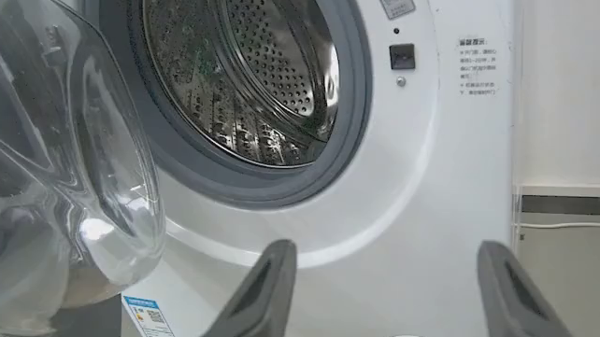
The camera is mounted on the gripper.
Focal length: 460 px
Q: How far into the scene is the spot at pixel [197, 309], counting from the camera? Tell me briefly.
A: Looks like 0.700 m.
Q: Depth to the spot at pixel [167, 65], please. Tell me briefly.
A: Looks like 0.648 m.
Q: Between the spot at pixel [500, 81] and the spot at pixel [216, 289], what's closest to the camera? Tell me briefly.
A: The spot at pixel [500, 81] is closest.
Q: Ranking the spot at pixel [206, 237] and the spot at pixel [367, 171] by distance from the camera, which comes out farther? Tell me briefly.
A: Farther: the spot at pixel [206, 237]
